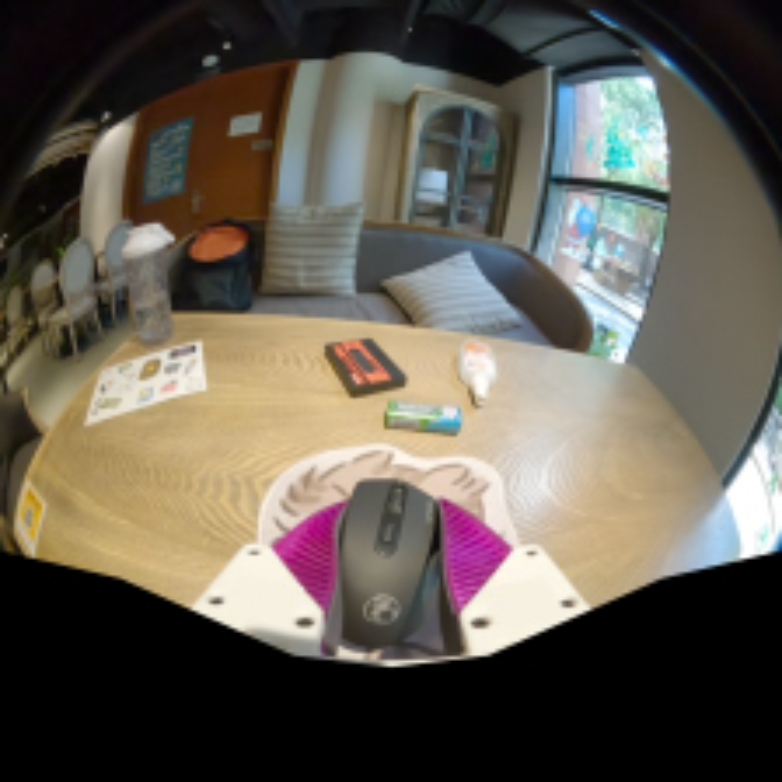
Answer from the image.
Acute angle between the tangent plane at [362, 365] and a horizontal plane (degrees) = 2
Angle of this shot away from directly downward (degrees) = 54
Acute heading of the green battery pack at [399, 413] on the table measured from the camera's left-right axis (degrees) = 3
